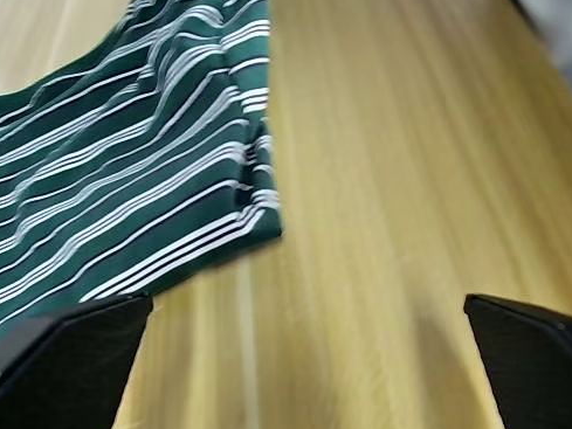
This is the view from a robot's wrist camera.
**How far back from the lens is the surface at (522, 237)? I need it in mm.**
126 mm

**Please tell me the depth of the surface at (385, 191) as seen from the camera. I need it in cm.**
15.3 cm

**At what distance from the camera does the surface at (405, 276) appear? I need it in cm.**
13.1 cm

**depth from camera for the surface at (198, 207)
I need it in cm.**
16.7 cm

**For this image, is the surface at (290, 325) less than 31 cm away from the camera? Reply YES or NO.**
YES

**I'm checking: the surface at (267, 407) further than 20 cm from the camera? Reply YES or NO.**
NO

